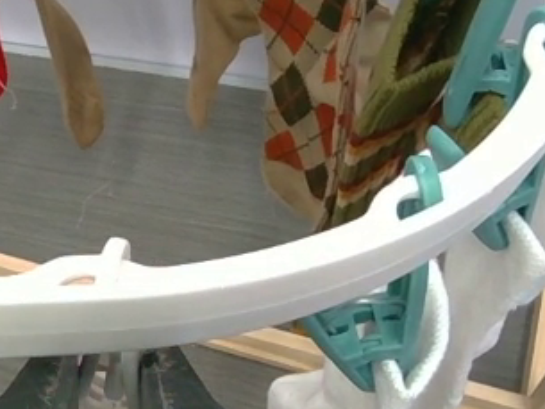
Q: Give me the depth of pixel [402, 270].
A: 14.0 centimeters
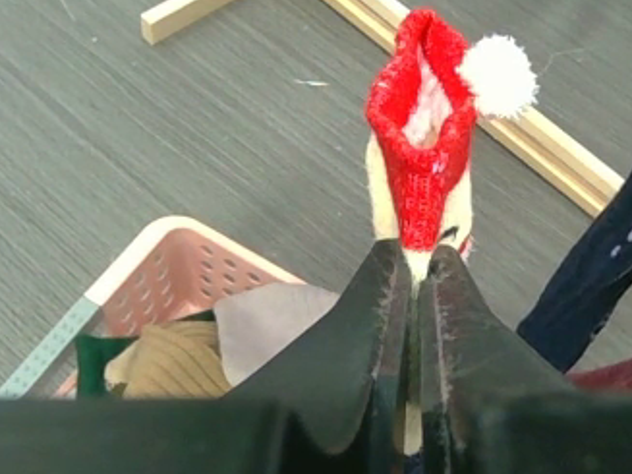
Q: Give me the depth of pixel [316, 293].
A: 42.0 centimeters
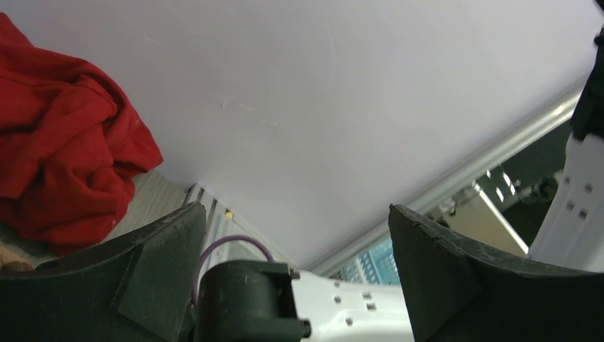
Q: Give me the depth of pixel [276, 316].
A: 21.6 centimeters
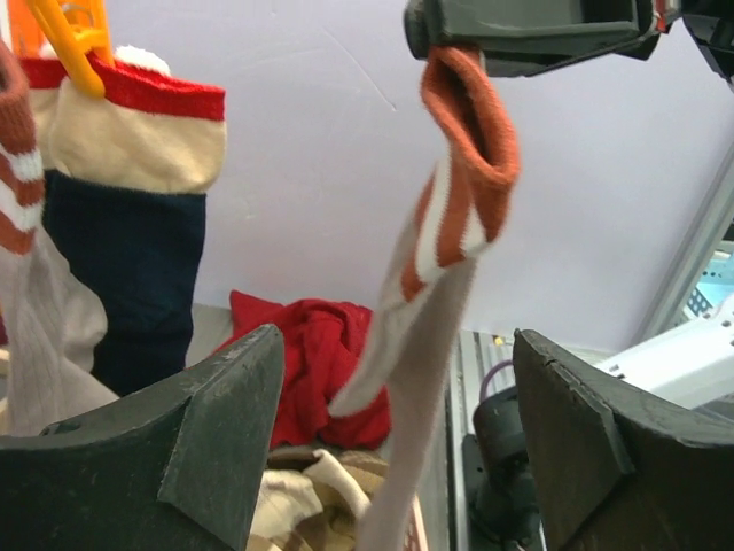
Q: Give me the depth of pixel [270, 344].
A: 13.3 centimeters
